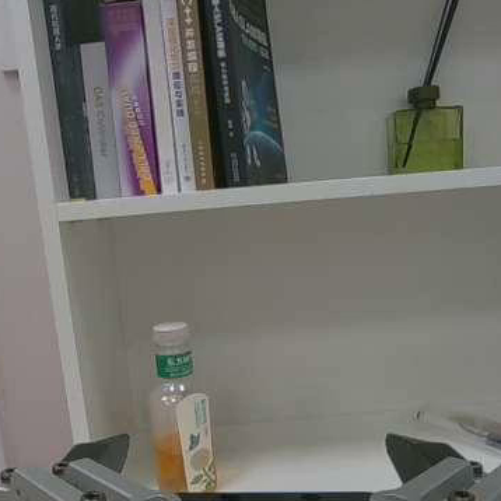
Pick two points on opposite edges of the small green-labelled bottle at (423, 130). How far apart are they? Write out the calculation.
True span ≈ 9.6 cm
Edge pixels: (388, 130), (462, 130)
Span in the image = 462 - 388 = 74 px
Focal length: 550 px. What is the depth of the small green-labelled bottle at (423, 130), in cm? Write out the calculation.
Distance from the camera = focal length · true span / span in the image = 550 · 9.6 / 74 = 71.4 cm
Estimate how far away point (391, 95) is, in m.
0.76
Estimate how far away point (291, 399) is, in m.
0.84
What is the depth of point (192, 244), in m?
0.80
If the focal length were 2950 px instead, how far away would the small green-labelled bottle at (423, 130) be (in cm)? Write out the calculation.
Distance from the camera = focal length · true span / span in the image = 2950 · 9.6 / 74 = 382.7 cm
